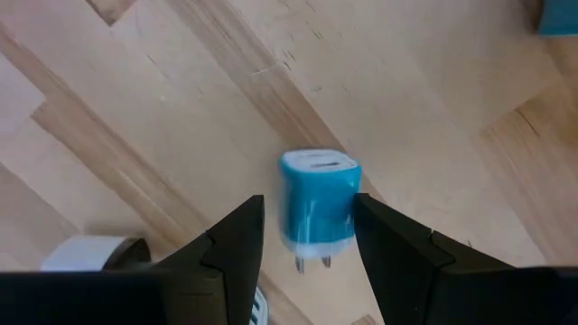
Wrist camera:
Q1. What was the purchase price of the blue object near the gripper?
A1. The price of the blue object cannot be determined from the photo.

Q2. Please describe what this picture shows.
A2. The picture shows a blue and white object with two metal prongs lying on a wood-patterned surface between the black fingers of a gripper, with a few other objects partly visible nearby.

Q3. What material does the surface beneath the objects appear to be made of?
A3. Wood, or a wood-look material

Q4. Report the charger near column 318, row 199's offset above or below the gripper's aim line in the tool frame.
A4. up: 0.5 cm

